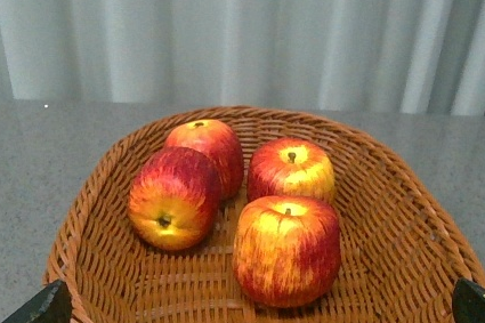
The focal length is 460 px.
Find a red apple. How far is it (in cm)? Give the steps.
Pixel: (209, 136)
Edge pixels: (183, 123), (242, 176)
Apparent size = √((242 − 183)² + (176 − 123)²) = 79 px
Actual size ≈ 6.6 cm
Distance from the camera = focal length × actual size / apparent size = 460 × 6.6 / 79 = 38.4 cm
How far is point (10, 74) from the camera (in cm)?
65.5
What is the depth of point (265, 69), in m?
0.656
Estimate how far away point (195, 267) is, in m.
0.329
